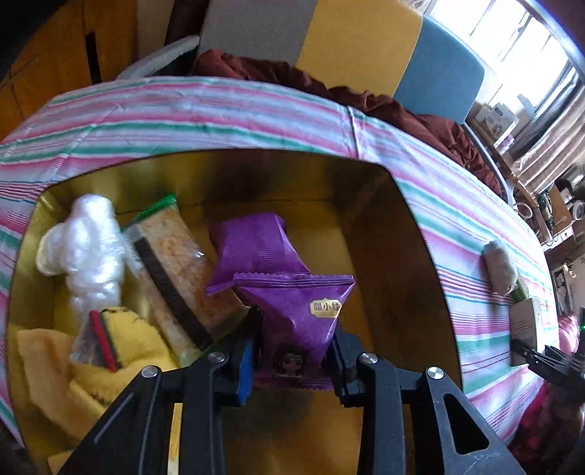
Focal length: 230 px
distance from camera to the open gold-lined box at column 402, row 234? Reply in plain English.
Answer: About 14 centimetres from the camera.
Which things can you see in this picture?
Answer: I can see a black gripper, purple packets, a clear packet with a green edge, a white wrapped bundle, yellow and tan items, a gold-lined container, a striped cloth and dark brown fabric.
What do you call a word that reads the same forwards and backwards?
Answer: A palindrome
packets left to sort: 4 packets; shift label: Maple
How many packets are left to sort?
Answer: 4 packets
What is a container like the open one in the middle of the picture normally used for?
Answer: It is normally used for holding and storing small items.
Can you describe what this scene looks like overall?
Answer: A black gripper is holding a shiny wrapped item above an open container with a gold-coloured inside, which has several other wrapped items in it. The container rests on a surface covered with striped cloth. Cushion-like shapes and a bundle of dark brown fabric are visible behind it.
